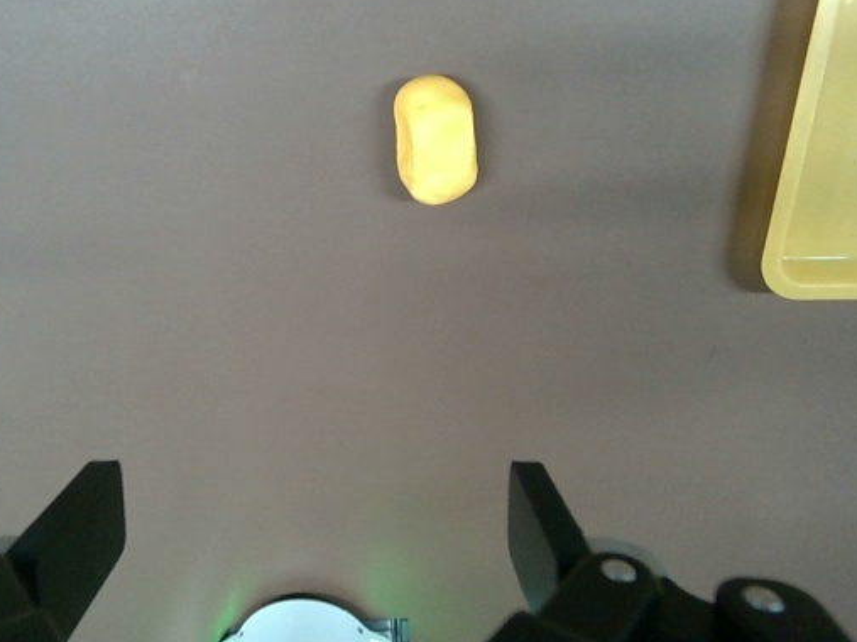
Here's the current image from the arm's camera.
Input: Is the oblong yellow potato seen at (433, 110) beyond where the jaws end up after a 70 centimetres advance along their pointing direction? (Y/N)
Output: N
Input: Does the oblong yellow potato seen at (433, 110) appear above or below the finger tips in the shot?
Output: above
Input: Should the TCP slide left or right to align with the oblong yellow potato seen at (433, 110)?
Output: right
